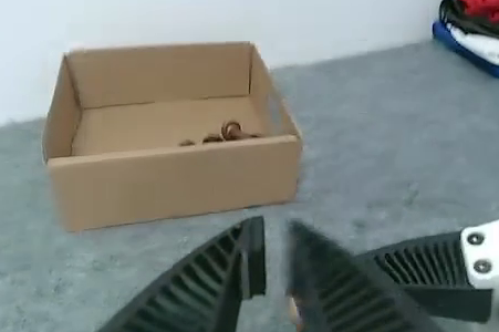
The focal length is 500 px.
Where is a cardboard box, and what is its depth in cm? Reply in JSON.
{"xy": [127, 103], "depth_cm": 53.2}
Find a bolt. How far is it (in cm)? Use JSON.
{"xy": [475, 238], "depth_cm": 16.7}
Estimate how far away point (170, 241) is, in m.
0.388
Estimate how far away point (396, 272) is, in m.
0.165
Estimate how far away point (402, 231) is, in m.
0.417
